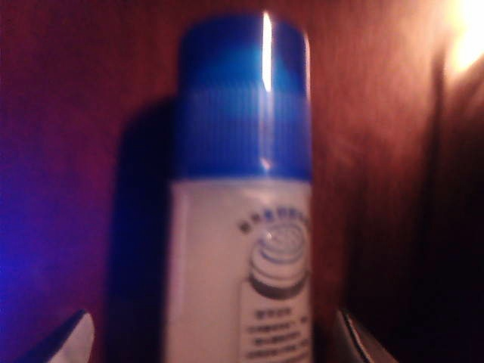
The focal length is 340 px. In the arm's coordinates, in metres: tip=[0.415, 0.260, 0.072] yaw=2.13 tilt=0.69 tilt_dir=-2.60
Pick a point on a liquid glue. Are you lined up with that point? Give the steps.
Liquid glue: at (239, 306)
Going straight down, the gripper lands at: (214, 314)
Error right in the picture ~ 0.007 m
Error up in the picture ~ 0.005 m
Picture right, in the arm's axes = (cos(yaw), sin(yaw)) = (cos(2.13), sin(2.13)) = (-0.531, 0.848)
Picture up, in the arm's axes = (-sin(yaw), cos(yaw)) = (-0.848, -0.531)
Move = error right * picture right + error up * picture up = 0.007 * (-0.531, 0.848) + 0.005 * (-0.848, -0.531) = (-0.008, 0.003) m
Goal = tip + move = (0.415, 0.260) + (-0.008, 0.003) = (0.407, 0.263) m
Distance to move = sqrt((-0.008)**2 + 0.003**2) = 0.009 m
Lined up (within 0.02 m)? 0.009 < 0.02, so yes
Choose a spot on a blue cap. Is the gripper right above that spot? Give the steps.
Blue cap: at (243, 126)
Going straight down, the gripper lands at: (214, 314)
Error right in the picture ~ 0.006 m
Error up in the picture ~ 0.049 m
Picture right, in the arm's axes = (cos(yaw), sin(yaw)) = (cos(2.13), sin(2.13)) = (-0.531, 0.848)
Picture up, in the arm's axes = (-sin(yaw), cos(yaw)) = (-0.848, -0.531)
Move = error right * picture right + error up * picture up = 0.006 * (-0.531, 0.848) + 0.049 * (-0.848, -0.531) = (-0.045, -0.021) m
Goal = tip + move = (0.415, 0.260) + (-0.045, -0.021) = (0.370, 0.239) m
Distance to move = sqrt((-0.045)**2 + (-0.021)**2) = 0.050 m
Lined up (within 0.02 m)? 0.050 >= 0.02, so no
